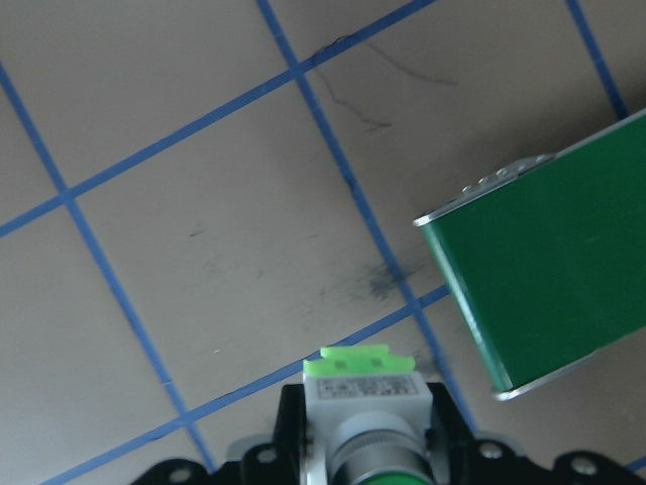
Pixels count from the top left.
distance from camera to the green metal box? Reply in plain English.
Its depth is about 36 centimeters.
